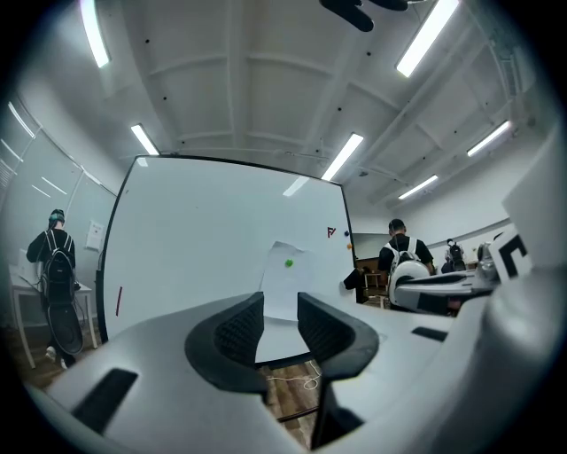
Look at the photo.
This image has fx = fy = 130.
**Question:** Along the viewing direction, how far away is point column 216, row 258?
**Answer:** 0.47m

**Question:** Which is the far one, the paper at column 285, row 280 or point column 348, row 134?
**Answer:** point column 348, row 134

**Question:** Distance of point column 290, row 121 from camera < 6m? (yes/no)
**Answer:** yes

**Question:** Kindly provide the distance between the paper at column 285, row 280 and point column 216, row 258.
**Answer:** 0.29m

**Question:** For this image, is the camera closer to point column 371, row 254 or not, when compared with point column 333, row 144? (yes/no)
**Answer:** no

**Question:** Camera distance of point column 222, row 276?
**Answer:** 0.46m

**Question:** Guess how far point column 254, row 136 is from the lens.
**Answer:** 2.64m

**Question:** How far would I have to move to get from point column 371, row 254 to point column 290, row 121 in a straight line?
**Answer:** 5.44m

